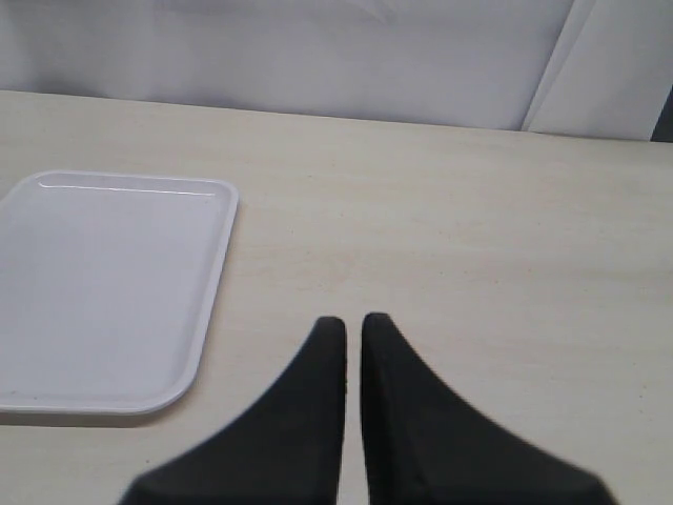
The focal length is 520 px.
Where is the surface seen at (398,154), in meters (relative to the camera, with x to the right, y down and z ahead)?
(0.075, -0.094, 0.622)

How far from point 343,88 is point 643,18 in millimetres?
355

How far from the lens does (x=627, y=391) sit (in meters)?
0.35

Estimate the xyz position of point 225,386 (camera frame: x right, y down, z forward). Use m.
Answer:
(-0.070, 0.098, 0.332)

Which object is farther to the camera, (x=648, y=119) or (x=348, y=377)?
(x=648, y=119)

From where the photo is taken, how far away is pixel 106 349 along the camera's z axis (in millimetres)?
348

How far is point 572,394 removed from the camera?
1.145 feet

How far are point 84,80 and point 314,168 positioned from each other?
1.157ft

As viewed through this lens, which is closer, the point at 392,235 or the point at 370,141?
the point at 392,235

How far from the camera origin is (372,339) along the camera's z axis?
3.97 inches

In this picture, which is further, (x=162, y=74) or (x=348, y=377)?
(x=162, y=74)

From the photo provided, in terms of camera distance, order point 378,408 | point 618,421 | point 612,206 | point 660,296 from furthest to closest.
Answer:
point 612,206 → point 660,296 → point 618,421 → point 378,408

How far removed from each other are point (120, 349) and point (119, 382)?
0.03 metres

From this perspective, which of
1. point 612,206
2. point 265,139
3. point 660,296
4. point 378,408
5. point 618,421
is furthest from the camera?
point 265,139

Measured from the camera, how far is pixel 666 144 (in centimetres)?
70.0

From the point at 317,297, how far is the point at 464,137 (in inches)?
14.64

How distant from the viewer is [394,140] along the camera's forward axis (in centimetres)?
65.2

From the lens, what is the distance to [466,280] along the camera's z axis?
0.43 meters

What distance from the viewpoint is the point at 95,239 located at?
1.445ft

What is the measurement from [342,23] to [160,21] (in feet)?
0.73

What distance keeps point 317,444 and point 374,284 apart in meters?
0.36

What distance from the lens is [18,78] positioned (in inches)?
27.26

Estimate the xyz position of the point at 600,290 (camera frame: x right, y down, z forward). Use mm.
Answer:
(223, 49, 439)
